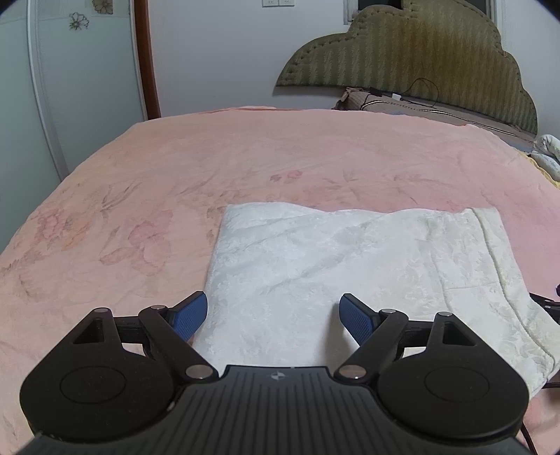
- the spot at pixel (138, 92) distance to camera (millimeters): 1132
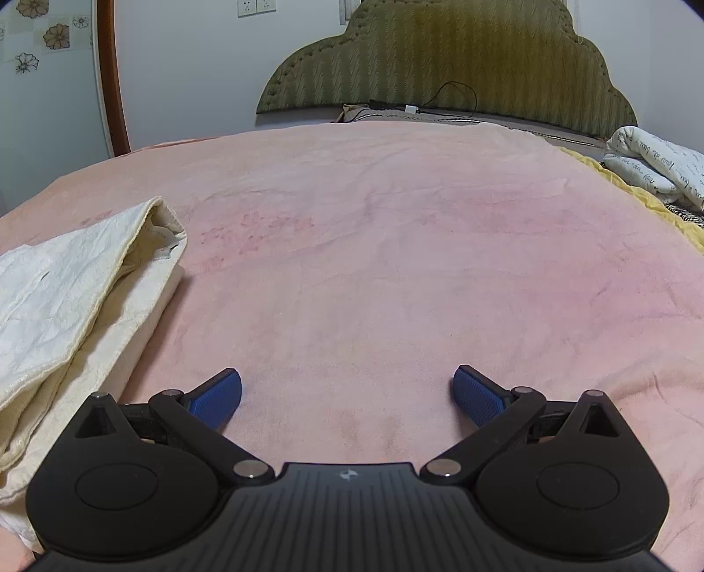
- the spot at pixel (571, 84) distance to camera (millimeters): 1061
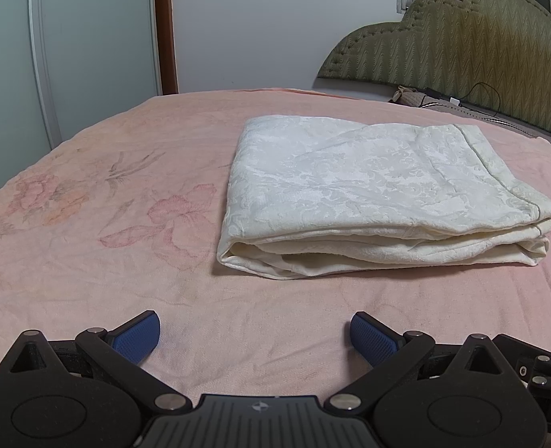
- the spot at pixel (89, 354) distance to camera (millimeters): 70
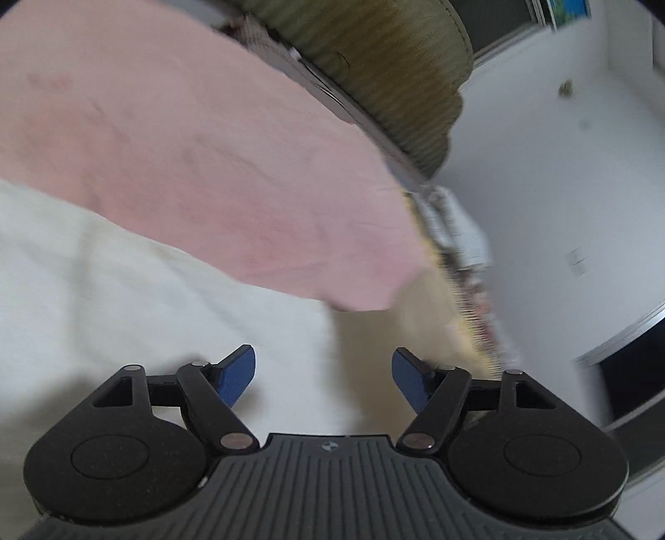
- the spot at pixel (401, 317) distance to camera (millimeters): 411
